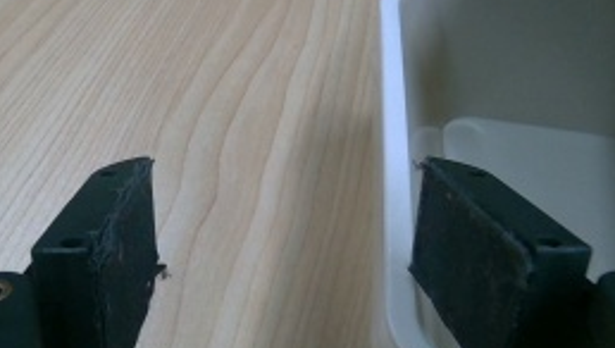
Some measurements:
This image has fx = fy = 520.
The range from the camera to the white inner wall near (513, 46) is 21.6 centimetres.
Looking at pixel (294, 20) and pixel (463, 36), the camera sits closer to pixel (463, 36).
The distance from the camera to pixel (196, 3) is 27.6 centimetres.
